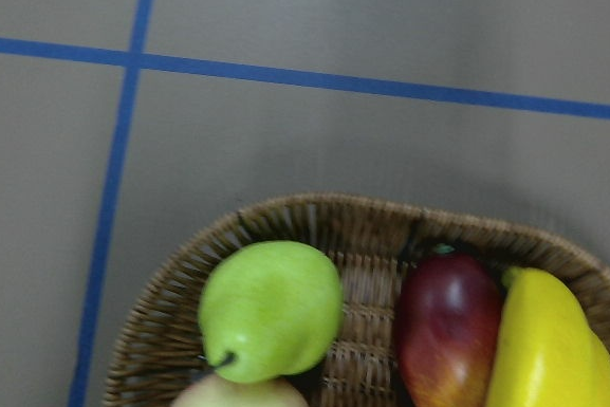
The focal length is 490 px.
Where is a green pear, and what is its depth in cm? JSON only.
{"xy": [271, 300], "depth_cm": 23.6}
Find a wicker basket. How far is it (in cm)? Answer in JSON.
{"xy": [363, 233], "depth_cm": 29.2}
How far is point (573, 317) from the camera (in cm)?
22.7
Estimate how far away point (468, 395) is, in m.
0.239
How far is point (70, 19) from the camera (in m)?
0.324
